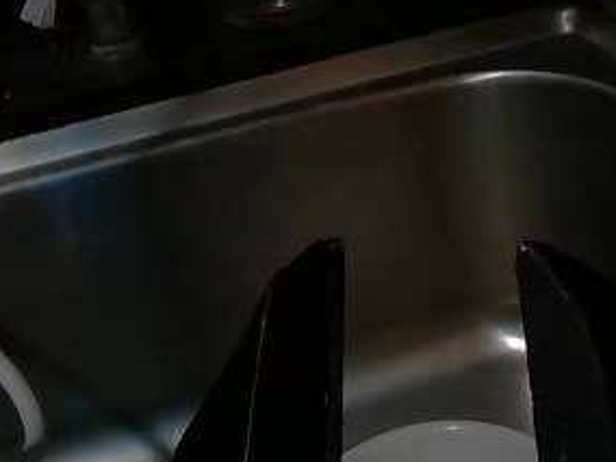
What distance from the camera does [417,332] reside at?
525 mm

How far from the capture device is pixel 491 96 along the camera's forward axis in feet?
1.551

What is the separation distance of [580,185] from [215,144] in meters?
0.195

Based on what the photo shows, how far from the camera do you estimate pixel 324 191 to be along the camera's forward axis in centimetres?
48.6

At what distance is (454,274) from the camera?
51.5cm

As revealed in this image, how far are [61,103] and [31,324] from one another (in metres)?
0.122

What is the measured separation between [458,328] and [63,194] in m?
0.239

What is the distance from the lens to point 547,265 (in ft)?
0.328

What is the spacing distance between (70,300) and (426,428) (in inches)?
7.98

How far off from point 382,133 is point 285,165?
5.7 cm

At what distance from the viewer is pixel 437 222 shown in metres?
0.501

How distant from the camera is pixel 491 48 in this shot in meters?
0.481

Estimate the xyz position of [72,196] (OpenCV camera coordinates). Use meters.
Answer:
(-0.123, -0.019, 0.467)

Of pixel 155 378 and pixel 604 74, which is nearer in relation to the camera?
pixel 604 74

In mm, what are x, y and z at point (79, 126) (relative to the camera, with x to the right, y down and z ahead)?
(-123, -56, 472)

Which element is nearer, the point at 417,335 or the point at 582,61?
the point at 582,61

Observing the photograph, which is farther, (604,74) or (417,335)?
(417,335)

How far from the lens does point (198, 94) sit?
1.561ft

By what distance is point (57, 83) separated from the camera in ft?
1.590

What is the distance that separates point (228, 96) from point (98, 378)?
17.7 cm

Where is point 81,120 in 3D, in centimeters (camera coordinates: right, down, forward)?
(-12.2, -6.0, 47.4)
